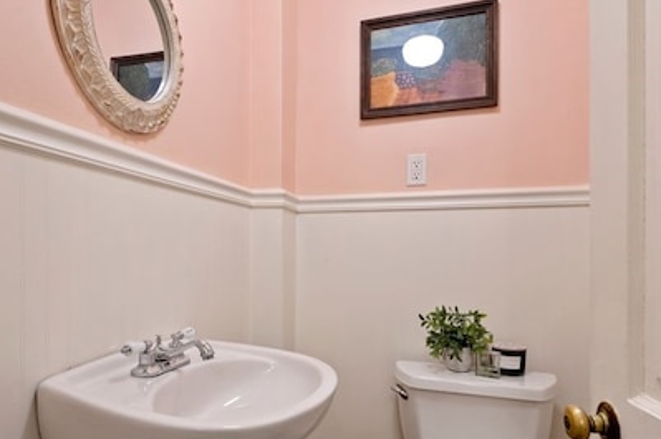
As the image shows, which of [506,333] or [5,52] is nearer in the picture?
[5,52]

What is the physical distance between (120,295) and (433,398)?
0.98m

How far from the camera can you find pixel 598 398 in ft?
2.14

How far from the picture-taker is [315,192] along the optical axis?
168cm

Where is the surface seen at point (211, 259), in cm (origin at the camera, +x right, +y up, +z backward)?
(-37, -12, -126)

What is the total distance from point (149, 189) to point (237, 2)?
880 millimetres

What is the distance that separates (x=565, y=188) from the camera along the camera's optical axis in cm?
151

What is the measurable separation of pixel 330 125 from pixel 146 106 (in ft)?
2.75

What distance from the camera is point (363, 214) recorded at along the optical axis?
162cm

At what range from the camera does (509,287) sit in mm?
1509

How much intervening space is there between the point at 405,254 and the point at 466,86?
617 millimetres

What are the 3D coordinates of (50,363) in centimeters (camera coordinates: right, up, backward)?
(-50, -26, -68)

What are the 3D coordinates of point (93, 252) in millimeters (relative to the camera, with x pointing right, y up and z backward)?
(-481, -68, -802)

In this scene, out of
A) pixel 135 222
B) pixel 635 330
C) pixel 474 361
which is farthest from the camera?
pixel 474 361

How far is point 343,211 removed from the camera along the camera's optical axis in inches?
64.5

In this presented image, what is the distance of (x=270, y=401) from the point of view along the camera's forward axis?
3.16 feet

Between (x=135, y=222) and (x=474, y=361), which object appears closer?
(x=135, y=222)

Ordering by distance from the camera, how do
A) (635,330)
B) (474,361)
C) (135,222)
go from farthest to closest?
(474,361) → (135,222) → (635,330)

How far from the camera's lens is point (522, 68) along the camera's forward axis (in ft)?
5.21

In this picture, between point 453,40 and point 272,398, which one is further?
point 453,40

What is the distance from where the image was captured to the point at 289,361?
102cm

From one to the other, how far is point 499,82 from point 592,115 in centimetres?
98

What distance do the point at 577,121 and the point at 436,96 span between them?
0.45 m
